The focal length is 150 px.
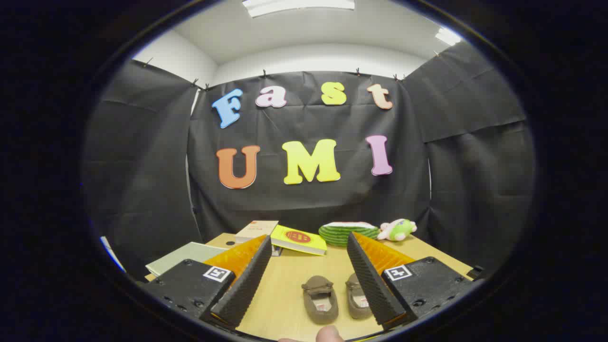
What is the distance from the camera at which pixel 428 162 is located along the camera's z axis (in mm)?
936

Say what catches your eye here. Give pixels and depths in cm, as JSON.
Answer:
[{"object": "table", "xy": [285, 285], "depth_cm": 37.6}]

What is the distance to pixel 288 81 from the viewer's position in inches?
40.76

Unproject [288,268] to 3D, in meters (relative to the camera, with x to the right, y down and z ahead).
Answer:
(-0.083, 0.449, 0.501)

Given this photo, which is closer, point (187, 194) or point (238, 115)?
point (187, 194)

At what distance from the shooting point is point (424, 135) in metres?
0.924

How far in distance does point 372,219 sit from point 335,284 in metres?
0.660

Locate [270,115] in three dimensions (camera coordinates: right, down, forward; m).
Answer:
(-0.275, -0.472, 1.003)

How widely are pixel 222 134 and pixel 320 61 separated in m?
1.208

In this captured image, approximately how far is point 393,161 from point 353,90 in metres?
0.715

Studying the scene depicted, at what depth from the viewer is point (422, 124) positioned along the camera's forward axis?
924mm

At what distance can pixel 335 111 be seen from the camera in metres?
1.005

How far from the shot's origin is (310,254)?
0.637m

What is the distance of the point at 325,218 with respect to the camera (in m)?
0.927

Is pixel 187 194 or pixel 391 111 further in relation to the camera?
pixel 391 111

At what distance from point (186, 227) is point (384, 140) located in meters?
1.593

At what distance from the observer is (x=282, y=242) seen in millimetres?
586
